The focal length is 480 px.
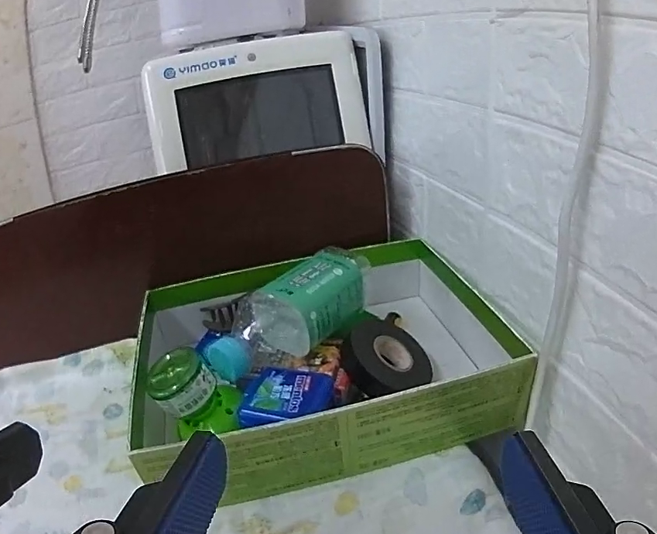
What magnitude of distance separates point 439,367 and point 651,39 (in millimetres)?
309

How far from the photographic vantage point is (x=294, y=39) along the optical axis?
17.78 inches

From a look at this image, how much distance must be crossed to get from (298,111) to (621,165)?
32.8 cm

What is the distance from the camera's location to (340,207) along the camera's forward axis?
463 mm

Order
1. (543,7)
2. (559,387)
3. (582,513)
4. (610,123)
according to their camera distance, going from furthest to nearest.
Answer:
(559,387)
(543,7)
(610,123)
(582,513)

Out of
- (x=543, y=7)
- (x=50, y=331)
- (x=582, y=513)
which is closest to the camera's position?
(x=582, y=513)

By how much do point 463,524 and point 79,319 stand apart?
38.7 centimetres

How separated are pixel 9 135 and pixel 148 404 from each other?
75.0cm

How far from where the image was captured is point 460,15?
1.066 feet

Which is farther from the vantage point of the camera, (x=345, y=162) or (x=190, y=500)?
(x=345, y=162)

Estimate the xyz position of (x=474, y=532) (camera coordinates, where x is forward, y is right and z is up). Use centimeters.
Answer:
(25.2, 8.9, -16.3)

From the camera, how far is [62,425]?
0.368m

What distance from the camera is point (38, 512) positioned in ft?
0.922

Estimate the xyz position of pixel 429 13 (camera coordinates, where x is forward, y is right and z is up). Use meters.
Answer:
(0.365, 0.082, 0.220)

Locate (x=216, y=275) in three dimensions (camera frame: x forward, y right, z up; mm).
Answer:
(452, -108, -7)

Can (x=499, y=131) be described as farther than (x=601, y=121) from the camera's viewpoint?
Yes

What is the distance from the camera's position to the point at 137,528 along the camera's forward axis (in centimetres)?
7.3

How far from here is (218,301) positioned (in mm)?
452

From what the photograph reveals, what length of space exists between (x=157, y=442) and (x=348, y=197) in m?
0.281

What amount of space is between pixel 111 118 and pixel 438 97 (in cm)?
69.4

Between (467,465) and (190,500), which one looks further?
(467,465)

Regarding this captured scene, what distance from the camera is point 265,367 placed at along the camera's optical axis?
1.139ft

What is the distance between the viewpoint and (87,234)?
401 millimetres
